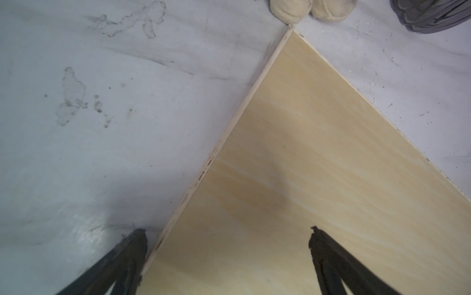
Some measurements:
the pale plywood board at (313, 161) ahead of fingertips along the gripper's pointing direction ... 4.8 cm
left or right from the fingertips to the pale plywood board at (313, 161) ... right
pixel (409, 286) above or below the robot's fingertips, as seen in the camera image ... below
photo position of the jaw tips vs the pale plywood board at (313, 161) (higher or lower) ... lower
